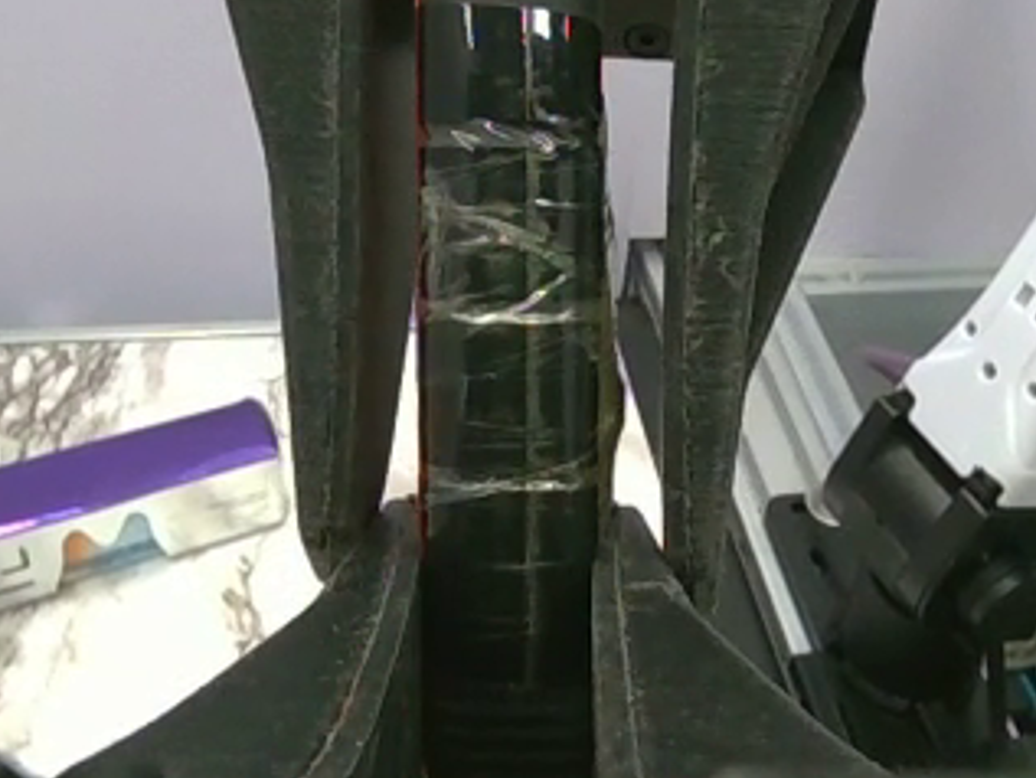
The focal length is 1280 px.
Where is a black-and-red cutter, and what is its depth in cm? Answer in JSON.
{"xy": [504, 387], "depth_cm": 11.6}
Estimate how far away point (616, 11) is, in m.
0.167
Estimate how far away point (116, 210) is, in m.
0.695
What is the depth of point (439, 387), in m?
0.117
